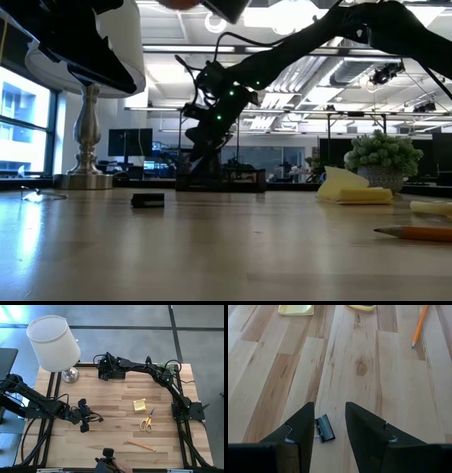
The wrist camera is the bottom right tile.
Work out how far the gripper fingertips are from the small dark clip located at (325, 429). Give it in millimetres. 132 millimetres.
